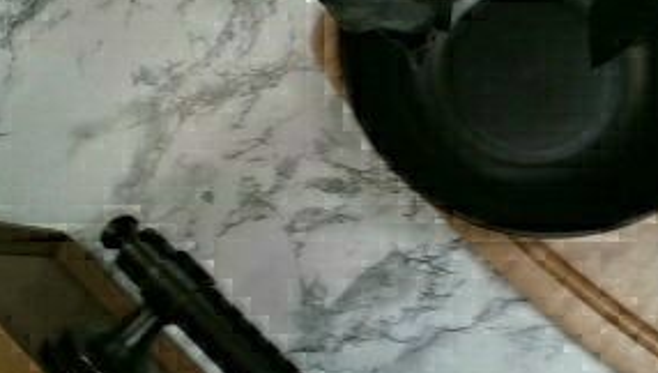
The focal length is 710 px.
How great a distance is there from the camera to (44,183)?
413 mm

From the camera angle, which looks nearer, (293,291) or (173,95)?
(293,291)

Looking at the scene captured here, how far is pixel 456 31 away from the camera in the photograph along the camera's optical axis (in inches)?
13.85

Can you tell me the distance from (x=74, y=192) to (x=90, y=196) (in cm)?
1.0

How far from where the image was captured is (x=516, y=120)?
1.120 ft

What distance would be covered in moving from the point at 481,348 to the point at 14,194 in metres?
0.27

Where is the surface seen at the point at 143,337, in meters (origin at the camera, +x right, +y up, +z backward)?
(-0.076, -0.062, -0.299)

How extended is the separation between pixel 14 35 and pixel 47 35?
2.1 cm

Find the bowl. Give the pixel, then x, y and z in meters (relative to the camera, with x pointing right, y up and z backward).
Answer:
(551, 104), at (0.108, 0.040, -0.339)

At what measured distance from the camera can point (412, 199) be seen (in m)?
0.37

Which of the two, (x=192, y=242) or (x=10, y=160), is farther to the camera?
(x=10, y=160)

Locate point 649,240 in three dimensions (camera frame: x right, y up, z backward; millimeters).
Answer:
(151, -26, -325)

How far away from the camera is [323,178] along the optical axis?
379mm

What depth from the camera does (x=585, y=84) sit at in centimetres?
33.7

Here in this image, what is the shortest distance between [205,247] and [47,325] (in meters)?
0.10

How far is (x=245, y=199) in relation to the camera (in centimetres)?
38.6

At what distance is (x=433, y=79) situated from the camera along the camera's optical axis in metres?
0.35

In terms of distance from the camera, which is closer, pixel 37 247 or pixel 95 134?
pixel 37 247
